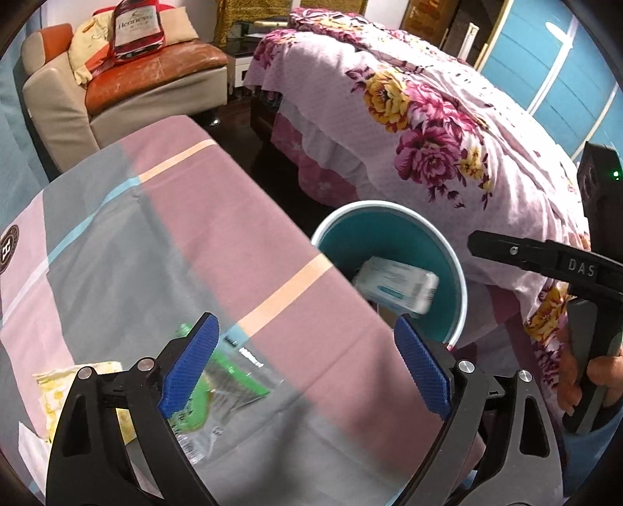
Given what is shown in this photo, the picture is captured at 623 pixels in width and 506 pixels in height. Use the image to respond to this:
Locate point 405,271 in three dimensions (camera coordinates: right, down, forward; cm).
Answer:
(15.1, 2.7, 33.5)

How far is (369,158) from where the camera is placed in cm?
43.8

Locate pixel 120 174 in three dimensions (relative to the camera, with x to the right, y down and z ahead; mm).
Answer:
(-225, -96, 218)

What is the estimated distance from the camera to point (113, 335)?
143mm

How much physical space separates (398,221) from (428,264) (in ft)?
0.28

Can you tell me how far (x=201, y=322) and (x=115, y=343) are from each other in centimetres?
12.6

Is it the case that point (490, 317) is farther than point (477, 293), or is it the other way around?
point (477, 293)

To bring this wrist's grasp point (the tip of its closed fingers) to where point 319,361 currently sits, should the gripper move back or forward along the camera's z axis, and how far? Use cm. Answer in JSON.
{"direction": "forward", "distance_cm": 3.7}

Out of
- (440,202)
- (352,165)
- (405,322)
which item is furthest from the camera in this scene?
(352,165)

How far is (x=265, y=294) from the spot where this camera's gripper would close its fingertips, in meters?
0.06

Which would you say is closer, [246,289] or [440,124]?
[246,289]

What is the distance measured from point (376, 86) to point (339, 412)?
47.8 cm

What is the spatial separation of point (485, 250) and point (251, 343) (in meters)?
0.18

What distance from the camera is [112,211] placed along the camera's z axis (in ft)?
0.63

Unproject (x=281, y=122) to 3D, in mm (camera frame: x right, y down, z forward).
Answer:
(-65, -372, 605)

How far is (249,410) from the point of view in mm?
141

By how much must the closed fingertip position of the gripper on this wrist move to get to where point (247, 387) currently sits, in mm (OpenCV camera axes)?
(-37, 53, 7)

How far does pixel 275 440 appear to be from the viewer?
0.13m

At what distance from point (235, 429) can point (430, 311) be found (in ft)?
1.07

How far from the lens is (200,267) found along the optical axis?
18.6 centimetres

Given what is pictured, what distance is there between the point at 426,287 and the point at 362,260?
146 millimetres

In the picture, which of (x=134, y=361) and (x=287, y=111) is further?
(x=287, y=111)

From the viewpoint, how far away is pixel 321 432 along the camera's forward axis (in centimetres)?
14.1

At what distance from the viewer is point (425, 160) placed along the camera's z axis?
34.7 cm

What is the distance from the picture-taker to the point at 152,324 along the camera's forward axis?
156 mm

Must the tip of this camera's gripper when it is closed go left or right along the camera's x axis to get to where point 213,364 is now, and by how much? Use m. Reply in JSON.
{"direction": "left", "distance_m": 0.060}

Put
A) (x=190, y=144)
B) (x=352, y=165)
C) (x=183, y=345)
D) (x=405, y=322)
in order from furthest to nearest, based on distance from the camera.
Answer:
(x=352, y=165), (x=190, y=144), (x=405, y=322), (x=183, y=345)
